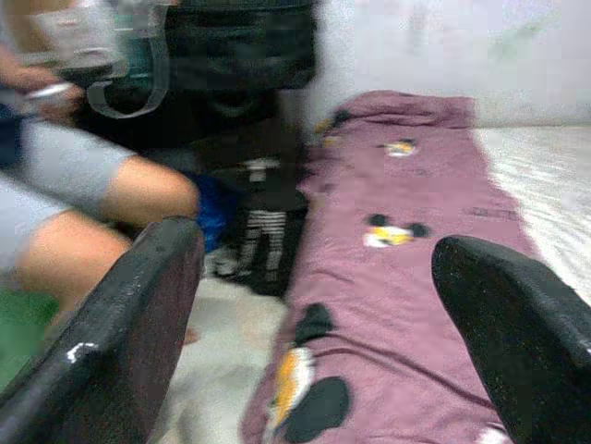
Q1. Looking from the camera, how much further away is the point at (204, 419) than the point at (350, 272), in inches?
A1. I'd say 8.3 inches.

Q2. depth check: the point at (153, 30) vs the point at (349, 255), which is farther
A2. The point at (153, 30) is further.

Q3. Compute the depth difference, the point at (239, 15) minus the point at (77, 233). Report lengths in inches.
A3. Approximately 13.0 inches.

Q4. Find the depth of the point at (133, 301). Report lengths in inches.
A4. About 2.5 inches.

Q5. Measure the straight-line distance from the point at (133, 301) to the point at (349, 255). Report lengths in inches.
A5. roughly 26.8 inches

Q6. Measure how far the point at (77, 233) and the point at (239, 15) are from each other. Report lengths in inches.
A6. Just about 25.9 inches.

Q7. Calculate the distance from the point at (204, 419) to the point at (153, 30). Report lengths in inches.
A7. Around 38.5 inches, point to point.

